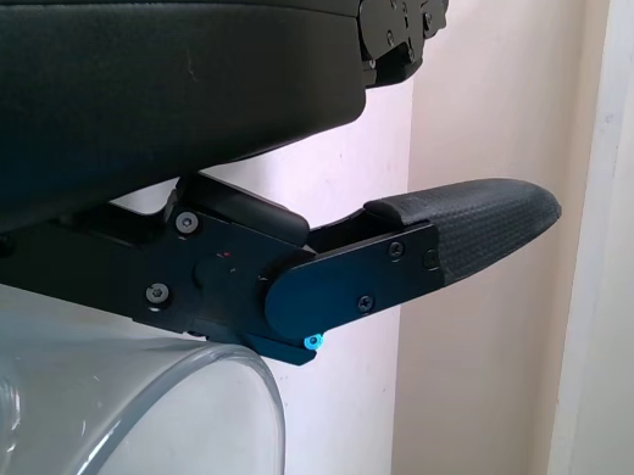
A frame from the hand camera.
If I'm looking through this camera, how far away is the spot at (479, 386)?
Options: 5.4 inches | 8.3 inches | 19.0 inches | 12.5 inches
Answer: 19.0 inches
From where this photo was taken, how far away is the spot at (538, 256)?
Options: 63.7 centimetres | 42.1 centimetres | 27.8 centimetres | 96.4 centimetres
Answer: 42.1 centimetres
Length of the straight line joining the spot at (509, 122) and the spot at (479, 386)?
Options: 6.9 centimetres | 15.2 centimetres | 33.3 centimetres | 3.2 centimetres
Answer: 33.3 centimetres
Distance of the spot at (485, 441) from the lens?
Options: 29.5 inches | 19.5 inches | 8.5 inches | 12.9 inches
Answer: 19.5 inches
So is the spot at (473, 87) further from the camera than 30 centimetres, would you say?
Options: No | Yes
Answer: Yes
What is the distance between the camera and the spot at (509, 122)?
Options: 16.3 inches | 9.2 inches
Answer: 16.3 inches
